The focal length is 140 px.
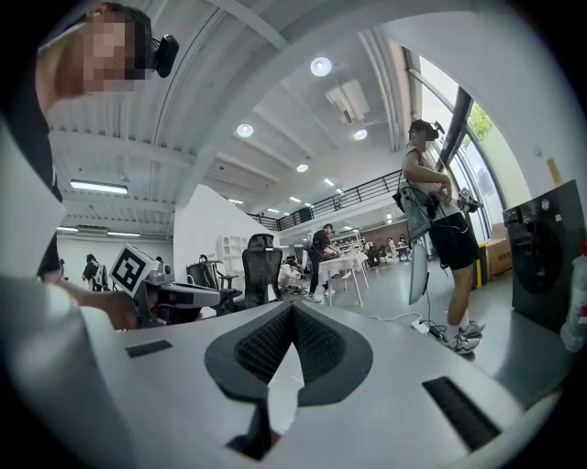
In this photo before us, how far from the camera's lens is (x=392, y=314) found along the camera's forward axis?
4.285 ft

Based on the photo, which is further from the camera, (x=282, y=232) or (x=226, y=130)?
(x=282, y=232)

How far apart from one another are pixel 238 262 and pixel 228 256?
36.4 cm

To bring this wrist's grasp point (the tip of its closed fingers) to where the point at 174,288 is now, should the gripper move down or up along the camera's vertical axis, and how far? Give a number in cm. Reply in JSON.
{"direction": "down", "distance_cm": 3.5}

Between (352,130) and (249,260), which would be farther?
(352,130)

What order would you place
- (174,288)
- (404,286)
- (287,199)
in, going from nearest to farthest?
(174,288) → (404,286) → (287,199)

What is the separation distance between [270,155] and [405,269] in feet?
23.357

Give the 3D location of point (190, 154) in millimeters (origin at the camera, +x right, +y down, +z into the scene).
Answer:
(-1562, -1238, 1683)

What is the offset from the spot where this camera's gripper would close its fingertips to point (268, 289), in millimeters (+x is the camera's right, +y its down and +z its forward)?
(-220, 505, 1200)

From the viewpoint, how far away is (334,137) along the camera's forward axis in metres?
5.356

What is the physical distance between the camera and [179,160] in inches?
61.30

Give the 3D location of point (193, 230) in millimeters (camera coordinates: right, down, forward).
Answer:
(-2545, -93, 3150)

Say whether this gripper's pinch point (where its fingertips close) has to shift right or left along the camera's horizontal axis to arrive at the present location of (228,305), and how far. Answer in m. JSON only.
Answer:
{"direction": "left", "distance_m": 0.602}

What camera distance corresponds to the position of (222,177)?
6.803 meters

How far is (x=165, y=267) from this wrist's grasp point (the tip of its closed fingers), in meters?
0.254

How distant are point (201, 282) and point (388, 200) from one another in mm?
6880

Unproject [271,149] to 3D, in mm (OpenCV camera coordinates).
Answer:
(-914, -4023, 5957)

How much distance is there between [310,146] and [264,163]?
2518mm

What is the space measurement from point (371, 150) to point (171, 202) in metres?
7.826

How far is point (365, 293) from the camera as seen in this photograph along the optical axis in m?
2.353

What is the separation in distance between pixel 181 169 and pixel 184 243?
5.906 feet

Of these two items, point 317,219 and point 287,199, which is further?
point 287,199

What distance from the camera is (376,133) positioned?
4597 mm

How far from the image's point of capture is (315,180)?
22.919 feet

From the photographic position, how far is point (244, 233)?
15.744 ft

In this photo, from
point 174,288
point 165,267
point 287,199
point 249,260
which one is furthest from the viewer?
point 287,199

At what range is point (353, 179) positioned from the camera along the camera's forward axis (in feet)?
19.662
